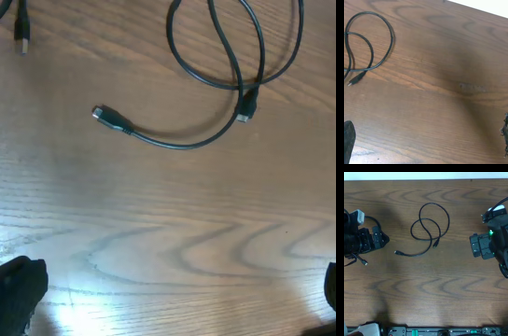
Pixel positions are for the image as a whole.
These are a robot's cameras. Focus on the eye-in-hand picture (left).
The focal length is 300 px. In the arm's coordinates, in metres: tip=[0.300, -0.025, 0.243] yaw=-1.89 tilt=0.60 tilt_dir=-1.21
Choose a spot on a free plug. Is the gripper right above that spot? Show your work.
Free plug: pixel (101, 113)
Where the gripper would land: (73, 178)
Offset right in the image ≈ 0.029 m
Offset up in the image ≈ 0.069 m
Image right, in the arm's axes = (cos(yaw), sin(yaw)) = (cos(-1.89), sin(-1.89)) = (-0.314, -0.949)
Image up, in the arm's axes = (-sin(yaw), cos(yaw)) = (0.949, -0.314)
Move = offset right * image right + offset up * image up = 0.029 * (-0.314, -0.949) + 0.069 * (0.949, -0.314) = (0.056, -0.049) m
Target = tip + move = (0.300, -0.025) + (0.056, -0.049) = (0.356, -0.074) m
Length of the move = sqrt(0.056^2 + (-0.049)^2) = 0.074 m
Lined up (within 0.02 m)? 0.074 >= 0.02, so no
